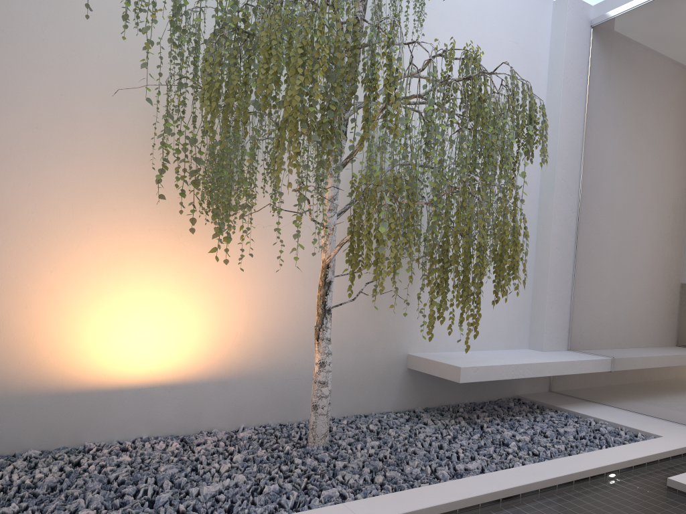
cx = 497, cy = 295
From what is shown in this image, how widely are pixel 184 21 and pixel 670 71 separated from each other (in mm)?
3182

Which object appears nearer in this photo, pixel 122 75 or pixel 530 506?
pixel 530 506

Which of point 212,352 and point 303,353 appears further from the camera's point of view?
point 303,353

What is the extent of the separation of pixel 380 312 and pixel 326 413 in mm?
984

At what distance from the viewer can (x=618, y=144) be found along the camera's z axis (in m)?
4.53

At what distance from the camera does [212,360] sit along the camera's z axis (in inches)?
130

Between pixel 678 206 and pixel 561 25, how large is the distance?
1.90 meters

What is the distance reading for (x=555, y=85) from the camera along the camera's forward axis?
186 inches

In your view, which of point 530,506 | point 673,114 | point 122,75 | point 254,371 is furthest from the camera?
point 673,114

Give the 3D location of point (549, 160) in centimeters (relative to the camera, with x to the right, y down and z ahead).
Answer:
(38, -113, 472)

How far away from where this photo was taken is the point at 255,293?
342 cm

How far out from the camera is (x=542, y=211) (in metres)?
4.76

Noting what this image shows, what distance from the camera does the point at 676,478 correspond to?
2.80 meters

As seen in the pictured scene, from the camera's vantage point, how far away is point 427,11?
159 inches

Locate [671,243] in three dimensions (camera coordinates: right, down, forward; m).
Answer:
(1.23, -0.37, 4.09)

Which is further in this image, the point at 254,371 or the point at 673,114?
the point at 673,114

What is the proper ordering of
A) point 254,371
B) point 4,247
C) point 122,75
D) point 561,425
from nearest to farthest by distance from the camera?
point 4,247
point 122,75
point 254,371
point 561,425

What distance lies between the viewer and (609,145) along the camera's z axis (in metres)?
4.59

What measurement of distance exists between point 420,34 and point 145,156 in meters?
1.77

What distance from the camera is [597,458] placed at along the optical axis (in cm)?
307

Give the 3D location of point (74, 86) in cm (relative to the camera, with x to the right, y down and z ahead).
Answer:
(-217, -105, 283)

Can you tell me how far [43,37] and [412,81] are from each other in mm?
2043

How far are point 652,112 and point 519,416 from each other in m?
2.48
